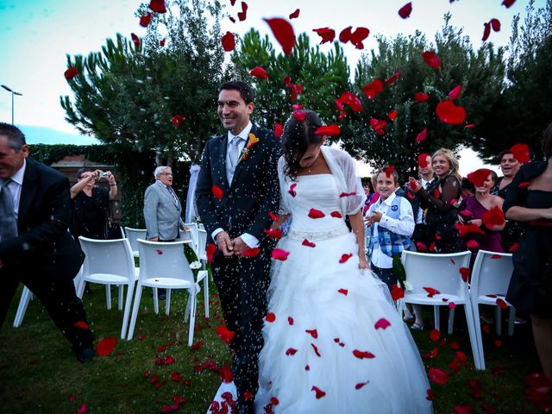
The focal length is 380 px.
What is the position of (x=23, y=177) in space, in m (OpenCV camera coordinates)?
(-1.92, -0.23, 2.86)

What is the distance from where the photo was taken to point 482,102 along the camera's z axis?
48.7 feet

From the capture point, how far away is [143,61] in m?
12.9

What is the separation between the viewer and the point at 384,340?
92.3 inches

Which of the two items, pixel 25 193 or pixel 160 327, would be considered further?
pixel 160 327

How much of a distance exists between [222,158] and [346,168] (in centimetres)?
88

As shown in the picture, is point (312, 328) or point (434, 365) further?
point (434, 365)

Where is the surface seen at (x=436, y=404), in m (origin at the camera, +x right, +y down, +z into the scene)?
(1.12, 1.37, 2.63)

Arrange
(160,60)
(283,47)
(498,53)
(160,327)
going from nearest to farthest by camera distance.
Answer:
(283,47), (160,327), (160,60), (498,53)

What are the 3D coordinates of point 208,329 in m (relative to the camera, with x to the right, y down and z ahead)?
(-0.76, 1.39, 4.25)

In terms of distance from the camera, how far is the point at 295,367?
227 centimetres

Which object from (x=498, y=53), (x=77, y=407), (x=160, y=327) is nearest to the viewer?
(x=77, y=407)

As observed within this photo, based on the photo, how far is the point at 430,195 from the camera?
4395 mm

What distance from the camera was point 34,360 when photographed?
3.40 meters

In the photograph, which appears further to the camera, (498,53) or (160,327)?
(498,53)

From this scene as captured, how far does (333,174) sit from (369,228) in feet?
7.99

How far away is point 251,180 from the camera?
2.58 m

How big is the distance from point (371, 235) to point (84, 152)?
1404cm

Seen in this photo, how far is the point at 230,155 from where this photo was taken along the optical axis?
8.85 ft

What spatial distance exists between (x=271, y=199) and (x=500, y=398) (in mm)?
2168

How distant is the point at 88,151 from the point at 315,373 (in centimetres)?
1526

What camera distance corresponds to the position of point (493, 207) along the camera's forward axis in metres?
4.03

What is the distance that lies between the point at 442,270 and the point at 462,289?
0.26 meters
